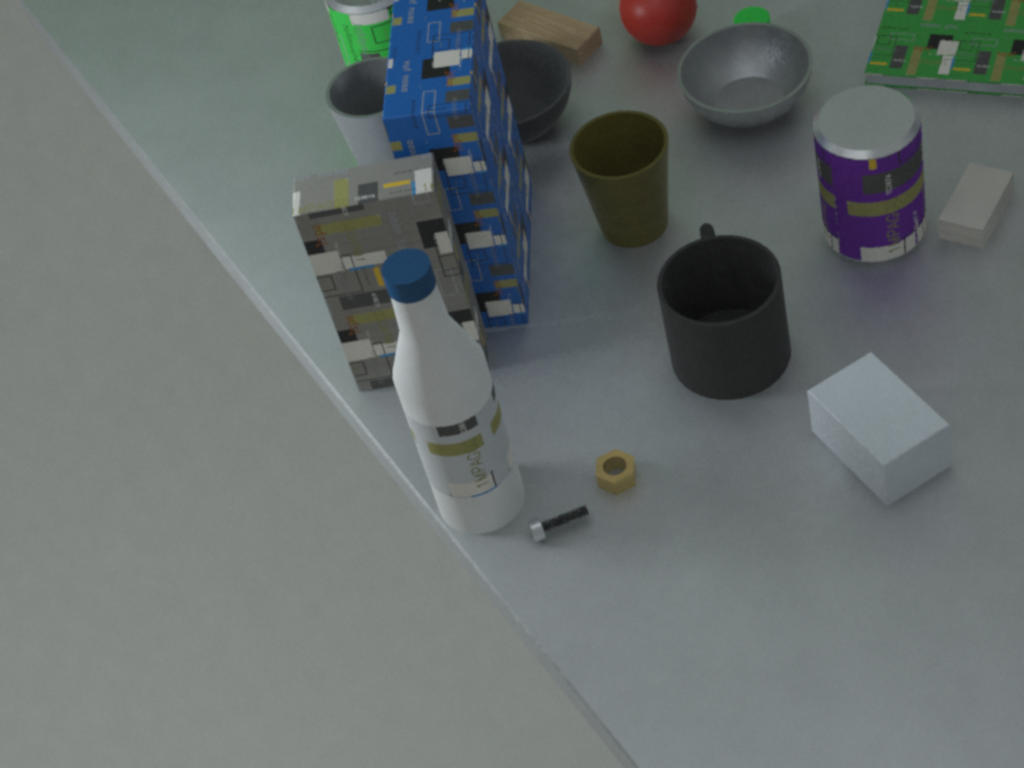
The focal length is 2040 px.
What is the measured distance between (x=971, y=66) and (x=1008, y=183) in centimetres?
13.7

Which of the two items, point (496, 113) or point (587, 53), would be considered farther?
point (587, 53)

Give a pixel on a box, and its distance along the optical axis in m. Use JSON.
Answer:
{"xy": [880, 428], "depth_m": 1.316}

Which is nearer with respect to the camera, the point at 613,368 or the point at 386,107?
the point at 386,107

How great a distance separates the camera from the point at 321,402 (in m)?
2.572

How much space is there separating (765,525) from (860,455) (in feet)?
0.252

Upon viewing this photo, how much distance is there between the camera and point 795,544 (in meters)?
1.323

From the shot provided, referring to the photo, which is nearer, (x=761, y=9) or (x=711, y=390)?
(x=711, y=390)

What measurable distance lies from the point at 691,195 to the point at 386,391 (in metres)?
0.281

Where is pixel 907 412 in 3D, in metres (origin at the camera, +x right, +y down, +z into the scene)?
(0.256, 0.018, 1.320)

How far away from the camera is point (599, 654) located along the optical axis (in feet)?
4.253

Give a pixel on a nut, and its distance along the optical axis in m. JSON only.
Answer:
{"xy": [611, 464], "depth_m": 1.387}

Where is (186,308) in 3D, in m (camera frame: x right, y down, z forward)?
(-0.435, -0.101, 2.730)

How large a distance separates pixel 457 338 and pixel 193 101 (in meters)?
0.569

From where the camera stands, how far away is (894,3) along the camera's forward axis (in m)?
1.631

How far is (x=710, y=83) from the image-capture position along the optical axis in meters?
1.614

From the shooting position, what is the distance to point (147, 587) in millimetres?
2430

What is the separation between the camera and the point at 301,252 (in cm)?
159.1

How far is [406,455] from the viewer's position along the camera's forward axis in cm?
143.5
